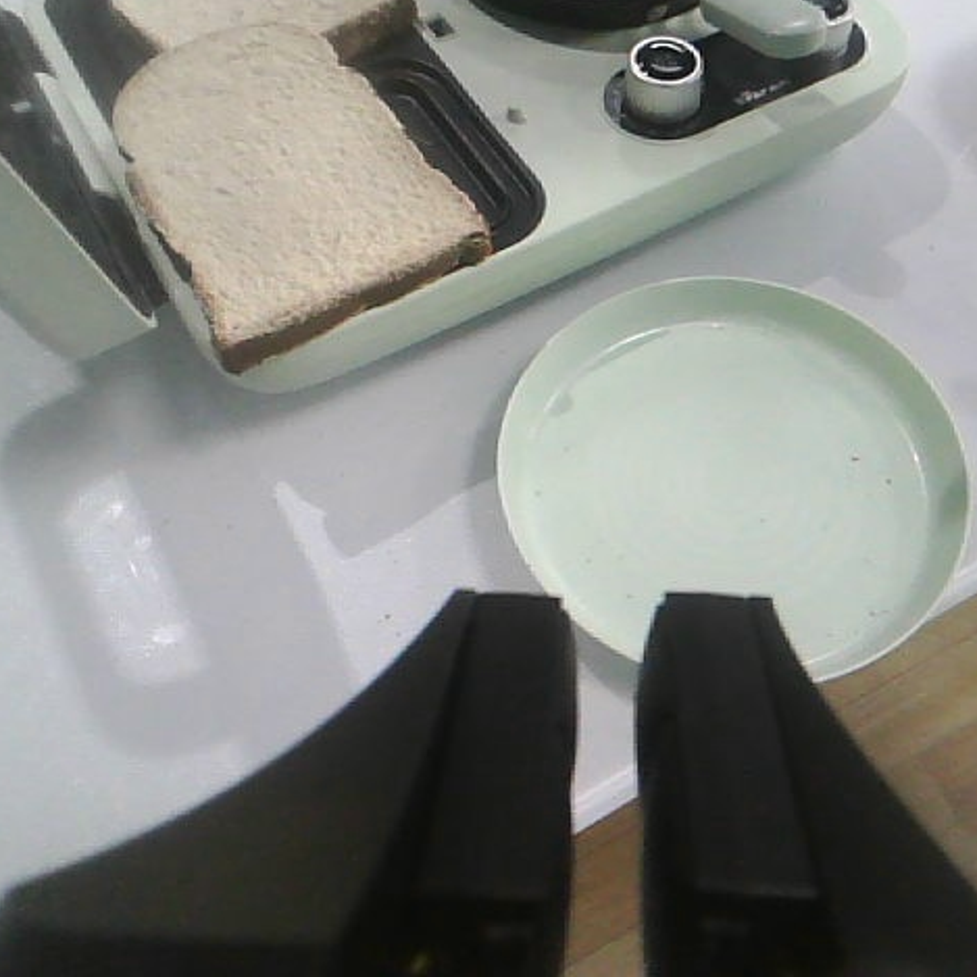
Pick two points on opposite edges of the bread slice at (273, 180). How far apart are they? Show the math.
Physical size ≈ 9.8 cm
Endpoints: (166, 238), (394, 117)
Size in pixels = √((394 − 166)² + (238 − 117)²) = 258 px
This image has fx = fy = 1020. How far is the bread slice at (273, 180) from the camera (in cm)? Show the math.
Distance from the camera = focal length × physical size ÷ size in pixels = 1020 × 9.8 ÷ 258 = 38.7 cm
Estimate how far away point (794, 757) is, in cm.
8.6
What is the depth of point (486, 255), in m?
0.396
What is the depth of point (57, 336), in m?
0.312
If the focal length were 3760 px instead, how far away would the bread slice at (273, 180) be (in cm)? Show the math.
Distance from the camera = focal length × physical size ÷ size in pixels = 3760 × 9.8 ÷ 258 = 142.8 cm
